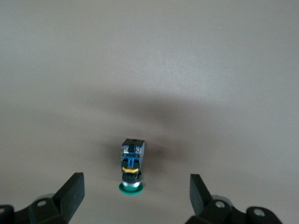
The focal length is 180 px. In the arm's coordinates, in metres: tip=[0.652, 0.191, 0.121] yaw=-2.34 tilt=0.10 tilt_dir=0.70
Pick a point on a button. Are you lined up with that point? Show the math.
Button: at (132, 164)
Going straight down, the gripper lands at: (150, 141)
Offset right in the image ≈ -0.023 m
Offset up in the image ≈ -0.022 m
Image right, in the arm's axes = (cos(yaw), sin(yaw)) = (cos(-2.34), sin(-2.34)) = (-0.696, -0.718)
Image up, in the arm's axes = (-sin(yaw), cos(yaw)) = (0.718, -0.696)
Move = offset right * image right + offset up * image up = -0.023 * (-0.696, -0.718) + (-0.022) * (0.718, -0.696) = (0.000, 0.032) m
New position = tip + move = (0.652, 0.191) + (0.000, 0.032) = (0.652, 0.223) m
Length of the move = sqrt(0.000^2 + 0.032^2) = 0.032 m
Lined up (within 0.02 m)? 0.032 >= 0.02, so no
